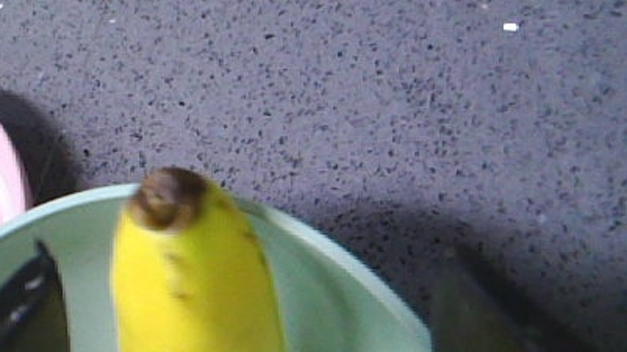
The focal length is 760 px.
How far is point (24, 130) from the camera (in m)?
0.358
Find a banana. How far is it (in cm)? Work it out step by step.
Position in the image: (191, 285)
Edges: (117, 338), (281, 323)
Apparent size = √((281 − 117)² + (338 − 323)²) = 165 px
True size ≈ 3.9 cm
Distance from the camera = focal length × true size / apparent size = 760 × 3.9 / 165 = 18.0 cm
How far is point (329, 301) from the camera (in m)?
0.198
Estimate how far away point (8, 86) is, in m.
0.375
